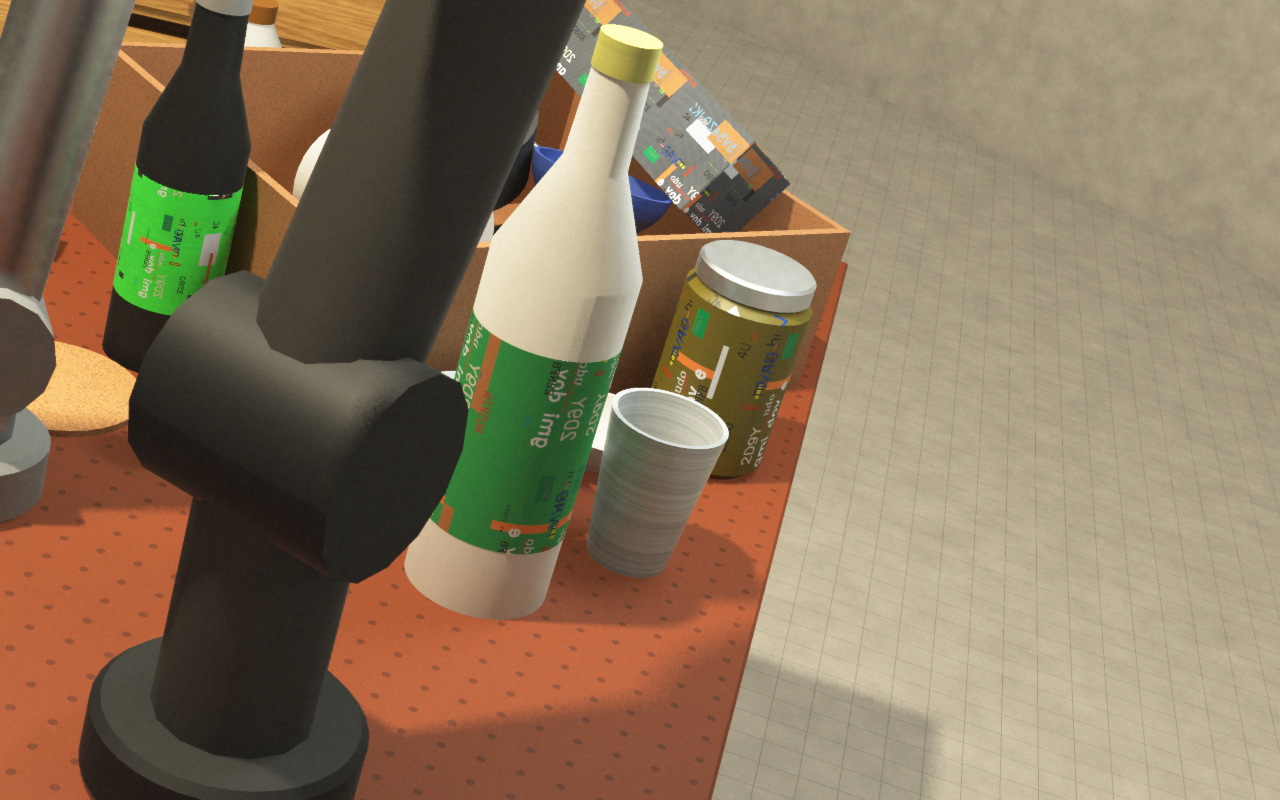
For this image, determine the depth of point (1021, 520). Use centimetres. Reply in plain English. Seen from the camera, point (1021, 520) lies at a depth of 282cm.
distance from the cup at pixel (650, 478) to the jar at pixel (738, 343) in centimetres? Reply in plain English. distance from the cup at pixel (650, 478) to the jar at pixel (738, 343) is roughly 15cm
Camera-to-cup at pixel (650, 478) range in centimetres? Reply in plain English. The distance from the camera to the cup at pixel (650, 478) is 107cm.
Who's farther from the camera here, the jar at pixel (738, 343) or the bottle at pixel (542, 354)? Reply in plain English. Looking at the jar at pixel (738, 343) and the bottle at pixel (542, 354), the one further back is the jar.
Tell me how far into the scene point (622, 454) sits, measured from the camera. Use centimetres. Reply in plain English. Looking through the camera, point (622, 454) is about 107cm away.
